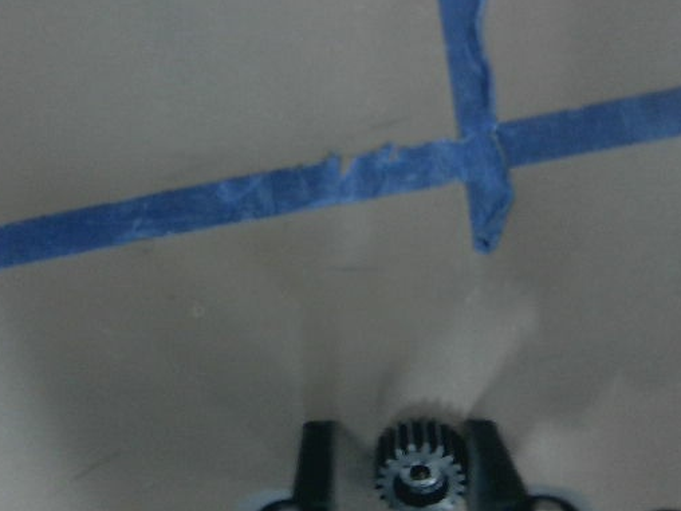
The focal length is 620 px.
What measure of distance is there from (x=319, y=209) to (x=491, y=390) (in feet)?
0.199

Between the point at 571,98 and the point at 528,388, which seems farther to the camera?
the point at 528,388

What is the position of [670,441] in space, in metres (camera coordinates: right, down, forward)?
(0.081, 0.046, 0.153)

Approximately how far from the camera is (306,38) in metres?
0.124

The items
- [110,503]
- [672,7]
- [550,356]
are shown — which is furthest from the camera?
[110,503]

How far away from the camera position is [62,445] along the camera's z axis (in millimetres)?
161

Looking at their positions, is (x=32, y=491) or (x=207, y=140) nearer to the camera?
(x=207, y=140)

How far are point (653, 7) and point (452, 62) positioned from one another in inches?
1.58

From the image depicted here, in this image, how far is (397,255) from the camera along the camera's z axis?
0.457 feet

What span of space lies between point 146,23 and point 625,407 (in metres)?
0.139

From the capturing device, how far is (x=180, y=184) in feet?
0.445

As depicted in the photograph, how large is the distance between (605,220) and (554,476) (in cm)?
6.8

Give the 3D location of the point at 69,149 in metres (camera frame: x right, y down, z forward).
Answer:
(-0.058, -0.023, 0.134)

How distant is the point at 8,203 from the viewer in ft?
0.456

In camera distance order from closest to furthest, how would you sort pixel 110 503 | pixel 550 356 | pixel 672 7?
1. pixel 672 7
2. pixel 550 356
3. pixel 110 503

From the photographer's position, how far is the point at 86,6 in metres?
0.124

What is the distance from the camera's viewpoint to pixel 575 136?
0.421ft

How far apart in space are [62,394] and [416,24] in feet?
0.396

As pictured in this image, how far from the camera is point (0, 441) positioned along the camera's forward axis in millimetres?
161

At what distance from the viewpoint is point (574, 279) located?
0.140m

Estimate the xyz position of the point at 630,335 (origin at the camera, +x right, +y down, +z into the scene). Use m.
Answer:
(0.067, 0.019, 0.144)

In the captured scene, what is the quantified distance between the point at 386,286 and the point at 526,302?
3.2cm
